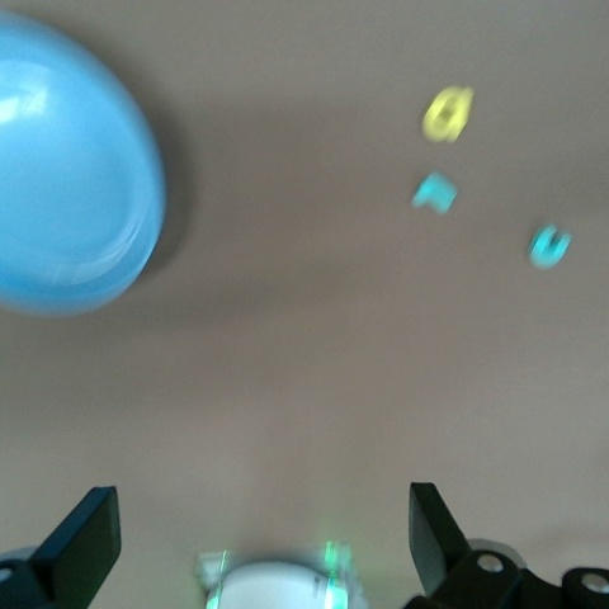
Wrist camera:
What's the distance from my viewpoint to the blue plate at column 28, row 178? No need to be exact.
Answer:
35 centimeters
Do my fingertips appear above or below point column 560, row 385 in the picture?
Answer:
Below
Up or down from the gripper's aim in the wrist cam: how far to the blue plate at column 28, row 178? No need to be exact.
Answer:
Up: 14 centimeters
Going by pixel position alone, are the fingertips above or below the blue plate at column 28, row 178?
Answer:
Below
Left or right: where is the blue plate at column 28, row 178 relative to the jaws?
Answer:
Left
